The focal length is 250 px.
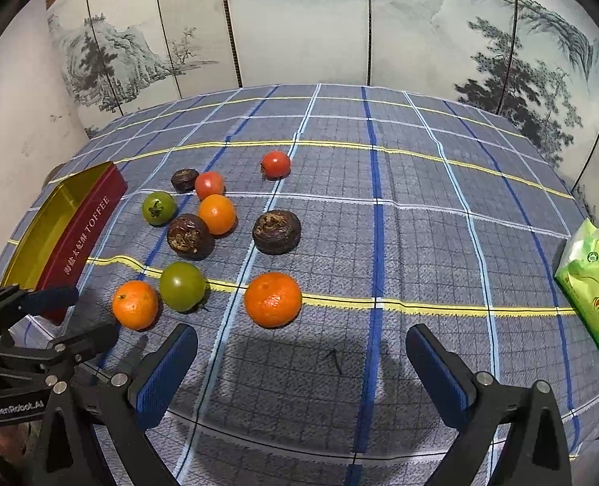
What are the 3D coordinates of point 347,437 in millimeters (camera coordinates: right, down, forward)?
(29, 116, 113)

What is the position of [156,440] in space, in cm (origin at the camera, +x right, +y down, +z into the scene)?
(-10.1, 13.6, 10.9)

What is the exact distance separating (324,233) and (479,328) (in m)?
0.154

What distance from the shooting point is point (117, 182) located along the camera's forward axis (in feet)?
0.916

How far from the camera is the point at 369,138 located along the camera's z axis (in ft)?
1.040

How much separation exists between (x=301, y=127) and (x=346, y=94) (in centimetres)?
19.8

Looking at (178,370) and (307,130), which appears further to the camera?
(307,130)

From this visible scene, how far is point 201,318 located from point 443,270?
0.196 metres

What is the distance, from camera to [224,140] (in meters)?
0.346

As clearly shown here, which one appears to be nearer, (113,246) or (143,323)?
(143,323)

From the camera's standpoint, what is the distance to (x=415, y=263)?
0.186 metres

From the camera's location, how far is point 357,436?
0.368 ft

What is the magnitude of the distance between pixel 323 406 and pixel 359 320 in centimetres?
6.4

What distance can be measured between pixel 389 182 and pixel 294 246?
134 millimetres

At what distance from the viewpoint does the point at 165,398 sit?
0.065 metres

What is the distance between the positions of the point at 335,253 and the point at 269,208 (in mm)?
82

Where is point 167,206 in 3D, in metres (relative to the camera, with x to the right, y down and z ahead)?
(-0.135, -0.038, 0.226)

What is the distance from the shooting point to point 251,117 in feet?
1.309

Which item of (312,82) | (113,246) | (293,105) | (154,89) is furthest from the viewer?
(154,89)

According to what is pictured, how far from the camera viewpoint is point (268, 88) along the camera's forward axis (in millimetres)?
525

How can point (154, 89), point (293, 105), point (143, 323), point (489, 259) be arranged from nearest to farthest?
1. point (143, 323)
2. point (489, 259)
3. point (293, 105)
4. point (154, 89)

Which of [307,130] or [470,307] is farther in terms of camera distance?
[307,130]

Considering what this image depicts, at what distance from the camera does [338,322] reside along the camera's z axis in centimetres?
16.3
